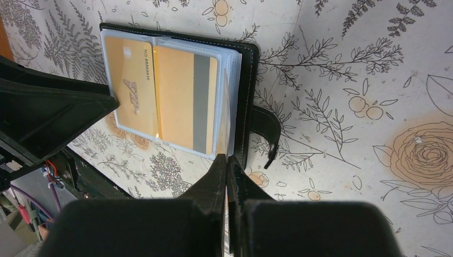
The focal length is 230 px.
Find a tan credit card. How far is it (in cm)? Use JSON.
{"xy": [129, 53], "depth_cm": 18.9}
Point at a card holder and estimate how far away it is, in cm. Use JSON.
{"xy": [263, 124], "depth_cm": 17.0}
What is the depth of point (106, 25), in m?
0.21
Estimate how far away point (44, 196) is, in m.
0.55
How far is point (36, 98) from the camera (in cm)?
18.6
